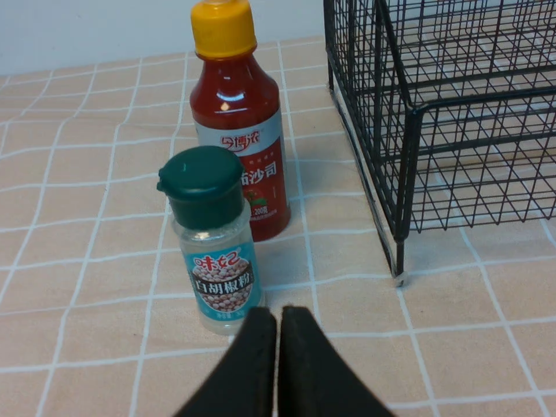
Can you see whether the spot at pixel (542, 191) or the spot at pixel (51, 163) is farther from the camera?
A: the spot at pixel (542, 191)
B: the spot at pixel (51, 163)
Answer: B
Which lies at the greater depth: the spot at pixel (494, 45) or the spot at pixel (86, 253)?
A: the spot at pixel (86, 253)
B: the spot at pixel (494, 45)
Answer: B
From the spot at pixel (275, 209), how far is the spot at pixel (494, 45)?
A: 304 millimetres
B: 632 millimetres
Answer: A
Which of the spot at pixel (215, 340) and the spot at pixel (275, 209) is at the greater distance from the camera?
A: the spot at pixel (215, 340)
B: the spot at pixel (275, 209)
Answer: B
Is the spot at pixel (124, 75) at less than 200 millimetres from the camera?
A: Yes
B: No
Answer: B
